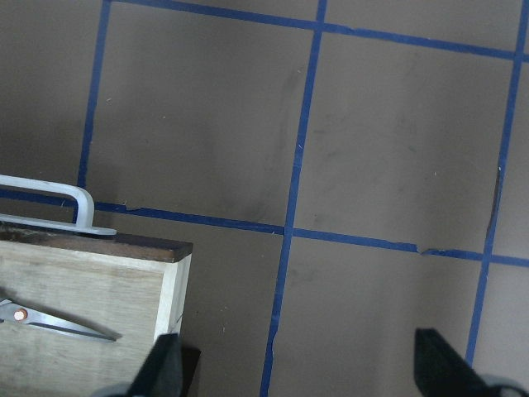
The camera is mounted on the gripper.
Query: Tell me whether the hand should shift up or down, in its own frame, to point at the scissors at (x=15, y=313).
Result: Down
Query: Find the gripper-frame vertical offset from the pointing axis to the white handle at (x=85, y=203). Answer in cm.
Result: Up by 4.2 cm
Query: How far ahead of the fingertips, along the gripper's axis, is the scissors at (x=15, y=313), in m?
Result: Roughly 0.146 m
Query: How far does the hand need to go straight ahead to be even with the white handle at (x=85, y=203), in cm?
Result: Roughly 13.3 cm
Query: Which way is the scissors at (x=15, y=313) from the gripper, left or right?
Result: Left
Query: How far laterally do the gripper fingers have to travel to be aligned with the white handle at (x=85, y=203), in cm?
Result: Left by 15.0 cm
